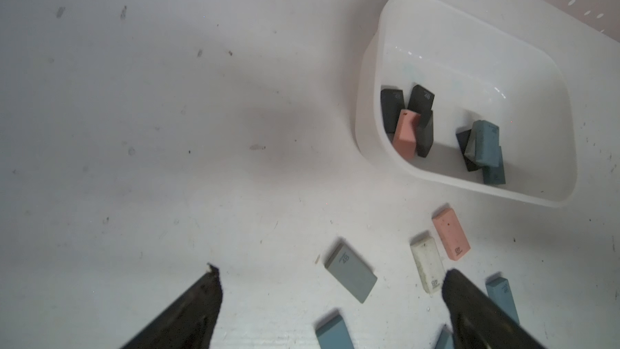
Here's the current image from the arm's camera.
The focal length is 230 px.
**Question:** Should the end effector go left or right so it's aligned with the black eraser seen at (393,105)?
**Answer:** Right

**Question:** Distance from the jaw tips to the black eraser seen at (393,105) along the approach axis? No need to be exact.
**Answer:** 18 centimeters

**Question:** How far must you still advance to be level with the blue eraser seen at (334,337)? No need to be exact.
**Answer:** 4 centimeters

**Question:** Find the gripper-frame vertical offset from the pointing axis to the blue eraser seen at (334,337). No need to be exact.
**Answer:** 13 centimeters down

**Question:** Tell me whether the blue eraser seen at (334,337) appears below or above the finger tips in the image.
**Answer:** Below

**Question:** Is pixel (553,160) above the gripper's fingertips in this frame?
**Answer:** Yes

